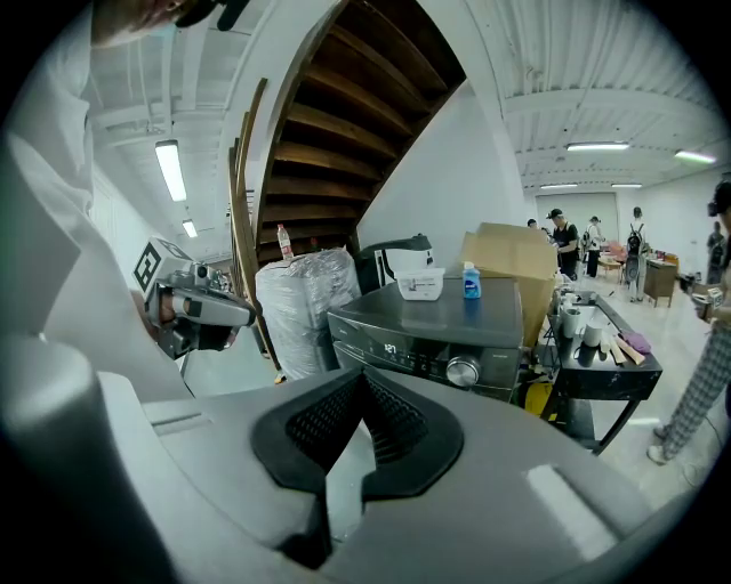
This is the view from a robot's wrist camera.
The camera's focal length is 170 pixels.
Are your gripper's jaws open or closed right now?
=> Partly open, with a gap between them
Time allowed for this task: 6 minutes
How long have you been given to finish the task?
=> 6 minutes
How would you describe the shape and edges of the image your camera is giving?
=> It's a wide fisheye view with curved distortion and dark, rounded corners.
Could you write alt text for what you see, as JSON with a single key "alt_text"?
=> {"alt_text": "Fisheye view from a gripper facing a dark appliance with a white container and a blue bottle on top, beside a wooden staircase in a white-walled workshop with people in the background."}
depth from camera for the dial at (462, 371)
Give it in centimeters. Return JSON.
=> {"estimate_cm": 28.7}
